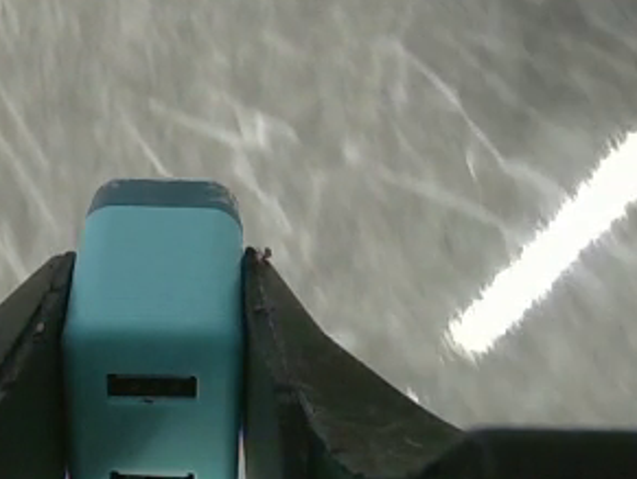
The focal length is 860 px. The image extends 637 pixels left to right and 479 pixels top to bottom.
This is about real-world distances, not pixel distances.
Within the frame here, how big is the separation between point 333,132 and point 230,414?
0.369 ft

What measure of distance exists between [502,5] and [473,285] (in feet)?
0.22

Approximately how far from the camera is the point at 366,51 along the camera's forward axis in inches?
8.17

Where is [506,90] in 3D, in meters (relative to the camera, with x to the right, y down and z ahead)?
(0.040, -0.032, 0.191)

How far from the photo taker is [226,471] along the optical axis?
128mm

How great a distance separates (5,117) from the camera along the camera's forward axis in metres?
0.31

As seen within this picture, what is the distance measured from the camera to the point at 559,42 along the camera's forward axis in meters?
0.18

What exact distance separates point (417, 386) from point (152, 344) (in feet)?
0.44

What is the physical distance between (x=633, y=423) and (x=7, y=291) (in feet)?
0.83

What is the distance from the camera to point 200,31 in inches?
9.26

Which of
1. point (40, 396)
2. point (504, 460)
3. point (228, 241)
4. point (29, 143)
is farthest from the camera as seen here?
point (29, 143)

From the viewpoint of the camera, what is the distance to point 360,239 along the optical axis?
231mm

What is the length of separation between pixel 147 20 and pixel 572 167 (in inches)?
4.98

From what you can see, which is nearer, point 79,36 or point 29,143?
point 79,36

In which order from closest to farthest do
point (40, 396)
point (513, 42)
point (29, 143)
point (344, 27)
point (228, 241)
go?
point (40, 396) → point (228, 241) → point (513, 42) → point (344, 27) → point (29, 143)

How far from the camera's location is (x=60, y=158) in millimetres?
297

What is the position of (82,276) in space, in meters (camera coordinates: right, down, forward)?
(-0.035, 0.006, 0.125)

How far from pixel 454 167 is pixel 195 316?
4.05 inches

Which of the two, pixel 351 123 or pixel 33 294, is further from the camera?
pixel 351 123

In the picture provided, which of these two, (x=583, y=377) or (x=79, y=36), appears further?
(x=79, y=36)

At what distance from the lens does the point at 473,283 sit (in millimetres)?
216

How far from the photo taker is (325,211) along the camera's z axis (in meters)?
0.23

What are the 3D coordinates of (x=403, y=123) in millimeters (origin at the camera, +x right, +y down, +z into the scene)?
(20, -28, 209)
